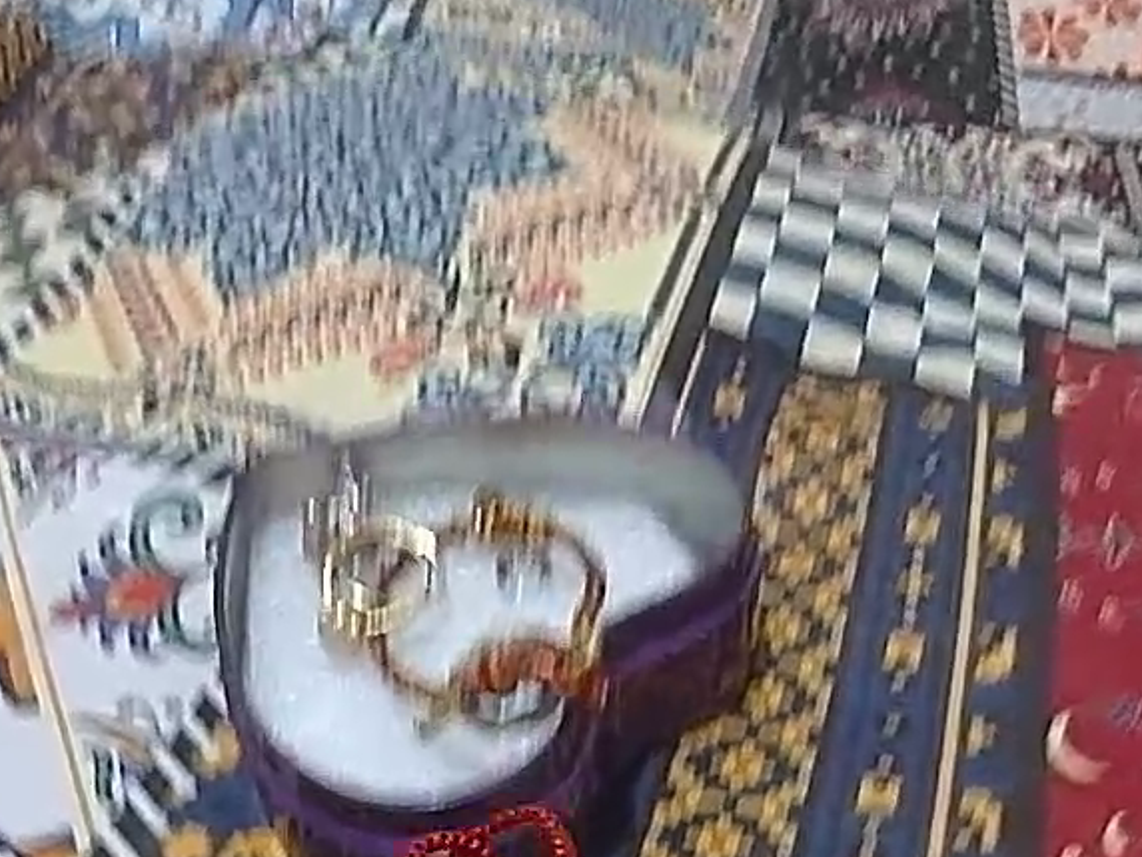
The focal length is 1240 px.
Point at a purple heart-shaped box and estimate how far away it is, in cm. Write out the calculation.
Pixel: (671, 656)
Edges: (222, 682), (758, 573)
Apparent span = sqrt((758 - 222)**2 + (682 - 573)**2) = 547 px
Real span ~ 9.0 cm
Depth = focal length * real span / apparent span = 1240 * 9.0 / 547 = 20.4 cm
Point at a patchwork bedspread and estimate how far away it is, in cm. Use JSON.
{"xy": [1139, 838], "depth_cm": 17.9}
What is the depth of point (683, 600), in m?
0.197
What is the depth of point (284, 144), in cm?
35.7
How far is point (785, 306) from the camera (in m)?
0.295
